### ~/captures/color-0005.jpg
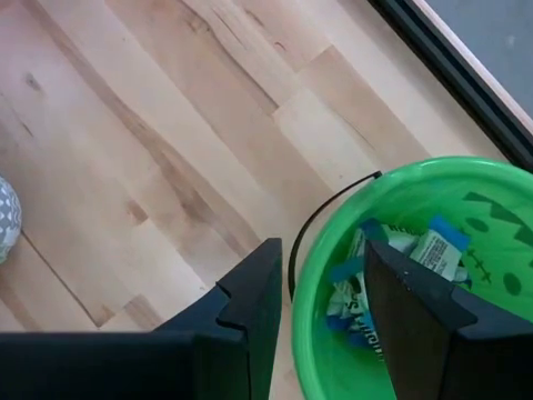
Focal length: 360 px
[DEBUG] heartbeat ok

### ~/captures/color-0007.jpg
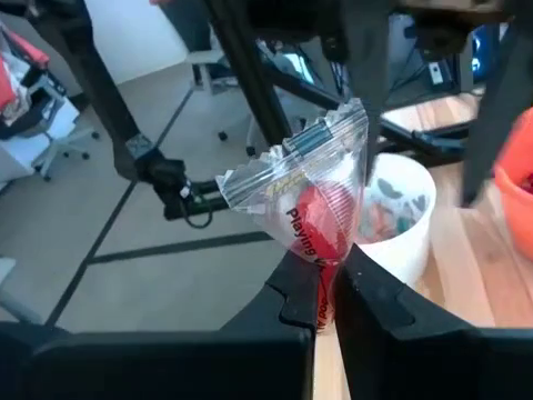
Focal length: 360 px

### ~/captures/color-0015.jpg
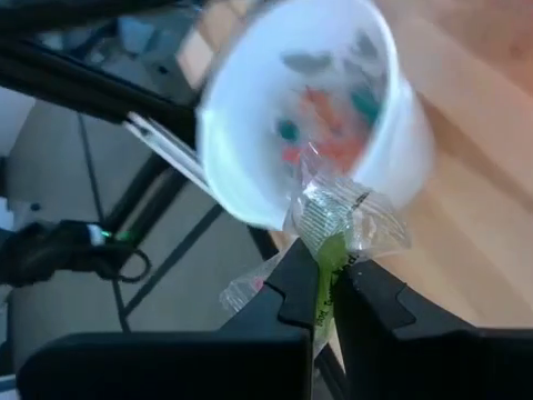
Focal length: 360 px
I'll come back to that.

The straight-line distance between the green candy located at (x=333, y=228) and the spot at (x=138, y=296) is 92 inches.
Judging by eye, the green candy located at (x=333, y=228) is 4 inches from the camera.
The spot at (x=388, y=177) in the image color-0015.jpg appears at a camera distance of 8 inches.
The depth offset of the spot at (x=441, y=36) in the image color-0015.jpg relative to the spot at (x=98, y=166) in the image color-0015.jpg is -109 inches.
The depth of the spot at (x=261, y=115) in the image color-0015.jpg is 11 inches.
